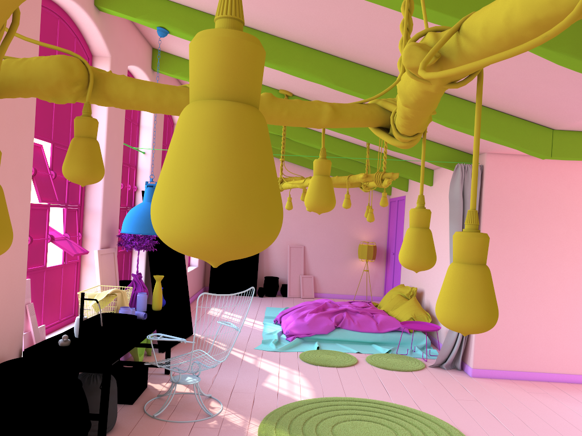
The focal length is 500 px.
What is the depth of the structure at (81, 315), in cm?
420.5
